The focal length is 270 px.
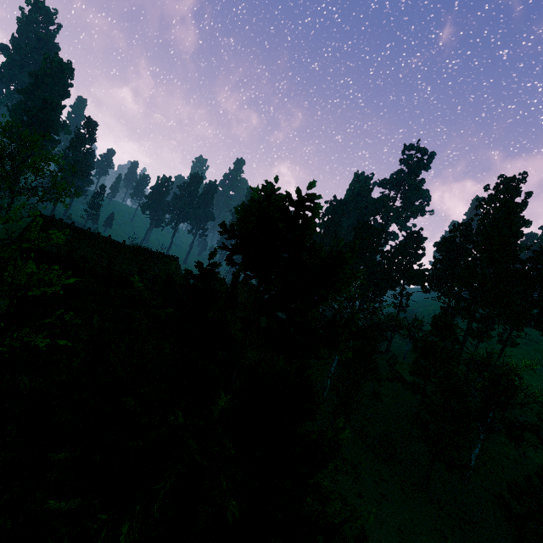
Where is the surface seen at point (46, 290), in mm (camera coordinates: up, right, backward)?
(-655, -7726, -9312)

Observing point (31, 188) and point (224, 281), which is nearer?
point (31, 188)

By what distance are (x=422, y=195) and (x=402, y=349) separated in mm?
43073

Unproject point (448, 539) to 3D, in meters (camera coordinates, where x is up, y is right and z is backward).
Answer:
(-16.08, 10.63, -16.31)

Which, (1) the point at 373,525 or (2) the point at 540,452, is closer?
(1) the point at 373,525

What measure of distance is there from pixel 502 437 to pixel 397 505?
67.6ft

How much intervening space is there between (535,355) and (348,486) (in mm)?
70261

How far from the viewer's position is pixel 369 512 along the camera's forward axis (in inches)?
637

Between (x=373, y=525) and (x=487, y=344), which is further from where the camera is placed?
(x=487, y=344)

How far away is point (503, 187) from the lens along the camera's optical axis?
187ft

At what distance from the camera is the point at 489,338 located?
47.4 meters

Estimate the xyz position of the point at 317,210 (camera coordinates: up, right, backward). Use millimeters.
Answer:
(730, 557, -3268)

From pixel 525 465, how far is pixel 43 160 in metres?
62.7

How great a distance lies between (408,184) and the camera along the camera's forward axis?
79.9 m

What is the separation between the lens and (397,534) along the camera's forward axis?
15.3m

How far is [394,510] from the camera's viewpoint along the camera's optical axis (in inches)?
678

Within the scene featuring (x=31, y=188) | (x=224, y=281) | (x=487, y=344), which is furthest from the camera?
(x=487, y=344)

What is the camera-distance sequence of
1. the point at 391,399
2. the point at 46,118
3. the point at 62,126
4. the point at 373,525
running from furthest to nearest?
1. the point at 62,126
2. the point at 46,118
3. the point at 391,399
4. the point at 373,525

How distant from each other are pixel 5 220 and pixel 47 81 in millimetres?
101423

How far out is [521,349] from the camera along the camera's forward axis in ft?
211

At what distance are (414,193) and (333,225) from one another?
25419 mm

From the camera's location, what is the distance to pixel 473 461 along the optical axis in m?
23.9

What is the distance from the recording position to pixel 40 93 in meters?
76.8
